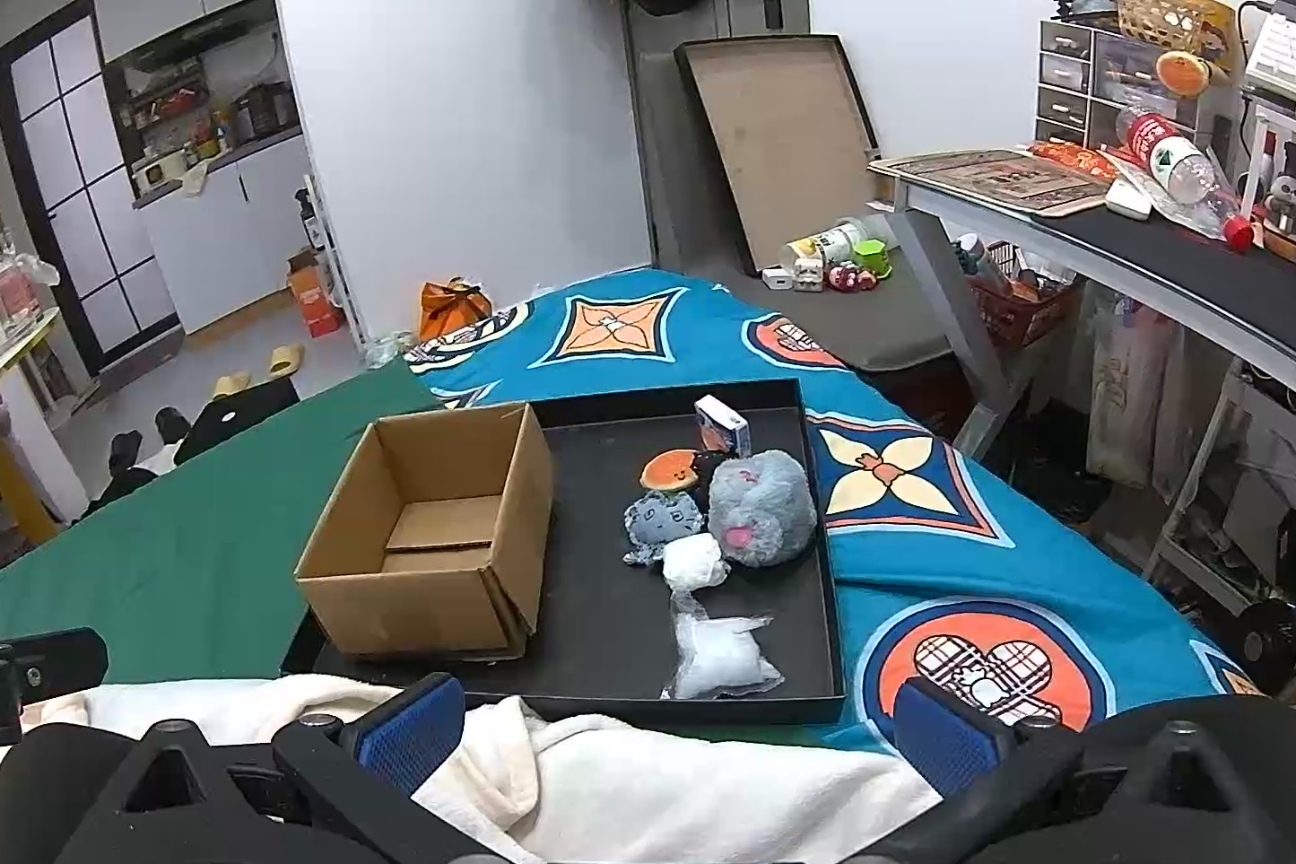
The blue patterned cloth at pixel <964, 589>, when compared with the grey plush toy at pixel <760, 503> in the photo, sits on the right.
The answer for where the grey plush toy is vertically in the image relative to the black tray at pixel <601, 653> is up.
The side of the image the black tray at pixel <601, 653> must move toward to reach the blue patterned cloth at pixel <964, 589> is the right.
